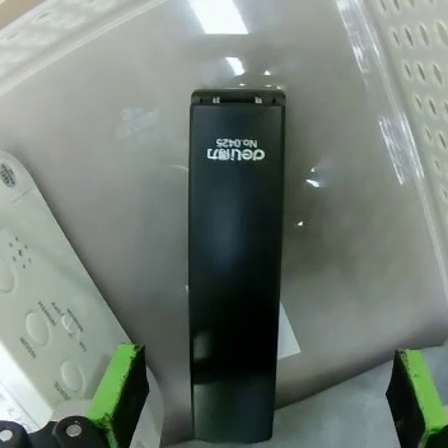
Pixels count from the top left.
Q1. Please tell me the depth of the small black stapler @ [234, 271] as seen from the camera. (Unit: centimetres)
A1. 14.3 cm

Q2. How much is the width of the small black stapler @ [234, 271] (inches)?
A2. 1.1 in

